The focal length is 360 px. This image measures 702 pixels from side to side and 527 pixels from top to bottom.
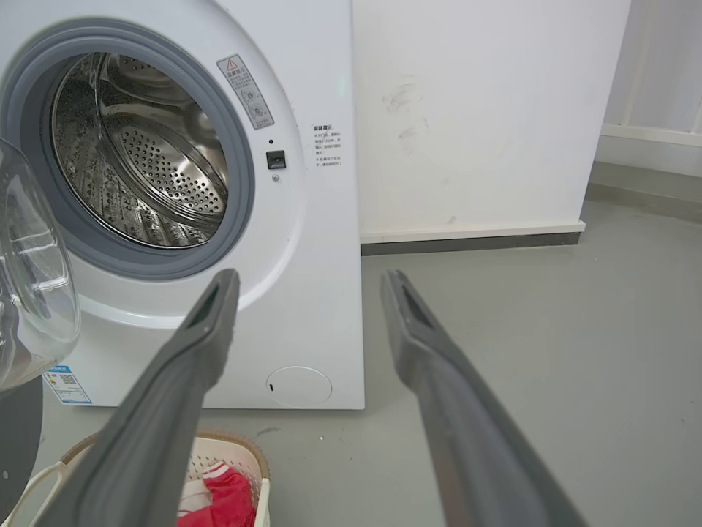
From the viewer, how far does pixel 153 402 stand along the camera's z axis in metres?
0.067

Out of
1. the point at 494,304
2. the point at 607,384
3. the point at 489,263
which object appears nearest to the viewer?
the point at 607,384

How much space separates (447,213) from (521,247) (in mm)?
261

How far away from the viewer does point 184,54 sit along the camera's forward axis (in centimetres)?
37.2

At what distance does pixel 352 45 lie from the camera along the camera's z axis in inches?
14.18

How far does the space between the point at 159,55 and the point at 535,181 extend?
99.4 cm

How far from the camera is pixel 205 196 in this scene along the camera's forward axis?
81.7cm

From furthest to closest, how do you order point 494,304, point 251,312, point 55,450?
point 494,304
point 55,450
point 251,312

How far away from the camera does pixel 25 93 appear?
38.4cm

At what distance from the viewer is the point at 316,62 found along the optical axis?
1.198 feet

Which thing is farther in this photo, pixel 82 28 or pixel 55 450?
pixel 55 450

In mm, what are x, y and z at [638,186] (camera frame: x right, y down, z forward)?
(992, -270, 1370)

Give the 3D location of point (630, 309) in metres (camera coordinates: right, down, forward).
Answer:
(0.643, 0.106, 0.916)

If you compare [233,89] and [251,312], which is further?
[251,312]

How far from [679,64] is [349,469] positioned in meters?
1.540

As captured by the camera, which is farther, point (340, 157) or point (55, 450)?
point (55, 450)

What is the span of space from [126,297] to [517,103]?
38.82 inches

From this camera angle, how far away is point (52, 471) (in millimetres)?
423

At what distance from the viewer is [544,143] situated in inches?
39.84

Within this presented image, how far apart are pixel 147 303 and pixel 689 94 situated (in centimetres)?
166.6

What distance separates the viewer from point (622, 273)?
1038mm

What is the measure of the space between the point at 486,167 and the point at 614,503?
77.5cm

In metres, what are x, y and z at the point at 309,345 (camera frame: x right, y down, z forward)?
(-0.068, 0.129, 0.570)
